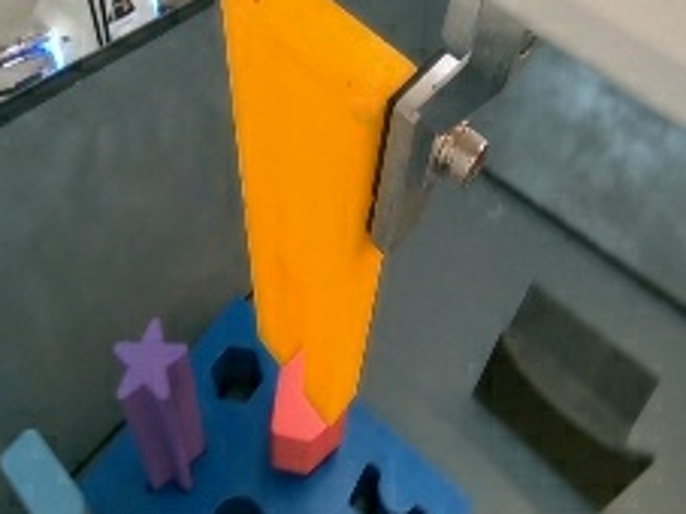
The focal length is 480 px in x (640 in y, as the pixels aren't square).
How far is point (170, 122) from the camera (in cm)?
44.2
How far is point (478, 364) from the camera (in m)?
0.459
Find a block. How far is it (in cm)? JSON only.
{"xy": [158, 397], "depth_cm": 26.4}
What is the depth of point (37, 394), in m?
0.373
